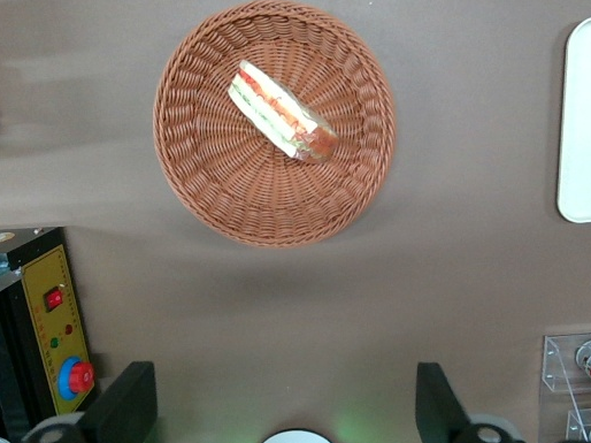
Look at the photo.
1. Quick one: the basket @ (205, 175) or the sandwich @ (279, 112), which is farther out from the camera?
That would be the basket.
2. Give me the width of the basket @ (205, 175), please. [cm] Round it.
roughly 29 cm
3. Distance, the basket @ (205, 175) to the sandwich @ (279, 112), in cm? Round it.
Estimated: 16 cm.
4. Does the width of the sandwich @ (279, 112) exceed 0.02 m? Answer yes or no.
yes
